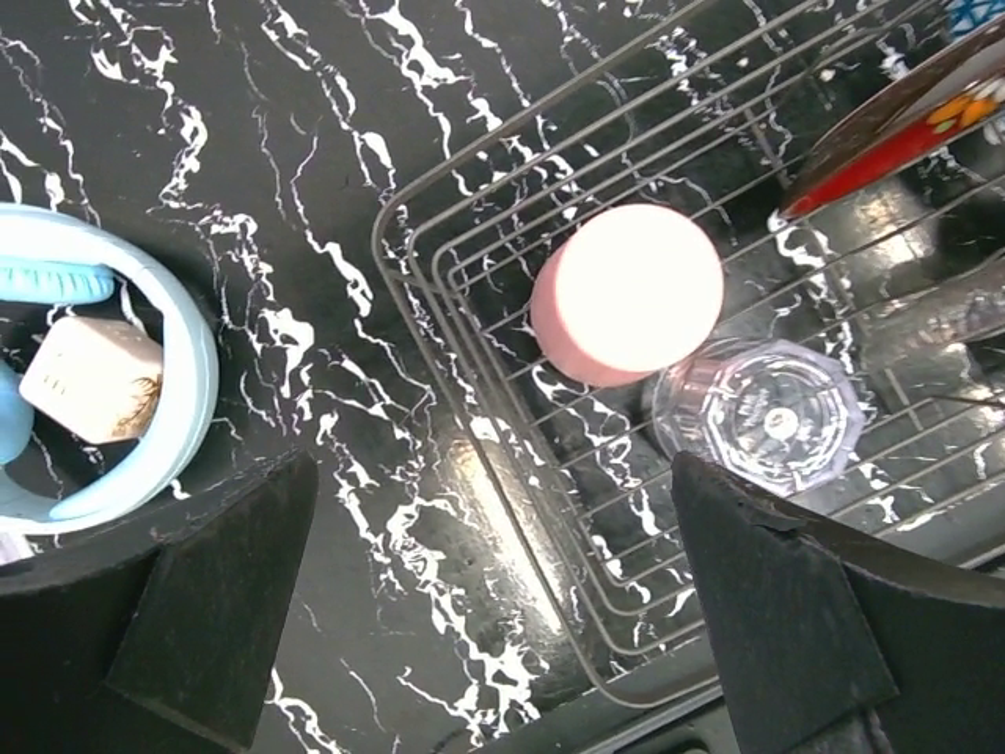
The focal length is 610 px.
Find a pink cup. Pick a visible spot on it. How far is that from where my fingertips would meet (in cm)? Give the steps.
Where the fingertips would meet: pixel (496, 462), depth ≈ 14.9 cm
Pink cup: pixel (625, 299), depth ≈ 21.9 cm
Ahead = object depth - fingertip depth = 21.9 - 14.9 = 7.0 cm
Right of the fingertips ≈ 4.5 cm
Down from the fingertips ≈ -4.9 cm
Straight-line distance = √(ahead² + right² + down²) = √(7.0² + 4.5² + (-4.9)²) = 9.7 cm
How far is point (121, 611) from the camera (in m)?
0.072
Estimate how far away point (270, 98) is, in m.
0.391
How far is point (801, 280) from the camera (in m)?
0.357
